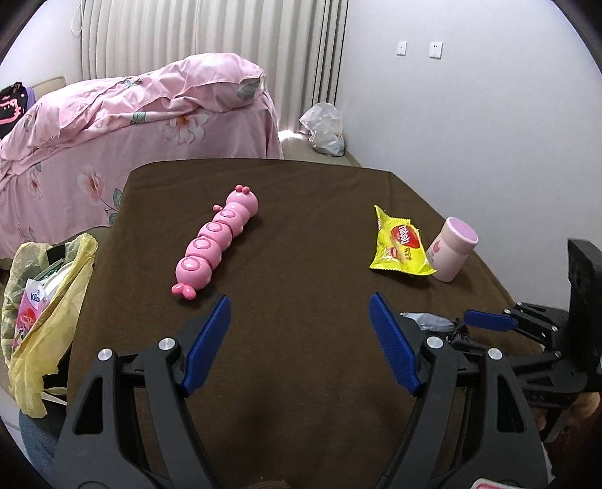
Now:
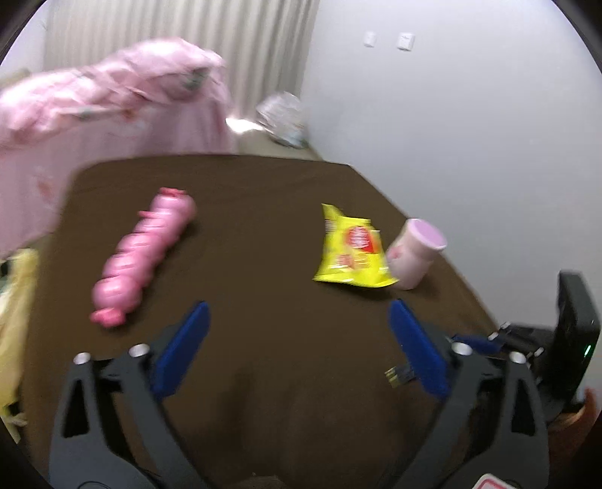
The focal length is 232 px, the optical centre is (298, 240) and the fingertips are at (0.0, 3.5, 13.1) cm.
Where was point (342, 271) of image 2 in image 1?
[392, 260]
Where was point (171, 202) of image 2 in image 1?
[237, 197]
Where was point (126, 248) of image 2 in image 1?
[200, 233]
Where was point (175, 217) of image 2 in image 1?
[241, 210]
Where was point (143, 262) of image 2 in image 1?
[213, 246]
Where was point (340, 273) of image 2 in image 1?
[391, 262]
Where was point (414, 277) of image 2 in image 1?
[451, 269]
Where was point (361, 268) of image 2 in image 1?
[406, 259]
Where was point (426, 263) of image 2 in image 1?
[461, 256]
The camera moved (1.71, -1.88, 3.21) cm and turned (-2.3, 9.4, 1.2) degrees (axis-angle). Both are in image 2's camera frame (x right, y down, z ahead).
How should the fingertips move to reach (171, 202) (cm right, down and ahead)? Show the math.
Match in image 1: (237, 197)
Lens distortion: too large to triangulate
Depth ≈ 19.7 cm
Right of the camera ≈ -12.3 cm
Down from the camera ≈ -3.6 cm
From the fingertips = (right, down, depth) − fingertips = (-12.3, -3.6, 19.7) − (0.0, 3.5, 13.1) = (-12.3, -7.1, 6.6) cm
If I closed now, would that point be between the fingertips? no
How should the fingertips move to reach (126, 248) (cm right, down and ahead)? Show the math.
Match in image 1: (200, 233)
Lens distortion: too large to triangulate
Depth ≈ 15.2 cm
Right of the camera ≈ -14.2 cm
Down from the camera ≈ 0.7 cm
From the fingertips = (right, down, depth) − fingertips = (-14.2, 0.7, 15.2) − (0.0, 3.5, 13.1) = (-14.2, -2.8, 2.1) cm
If I closed now, would that point be between the fingertips? no
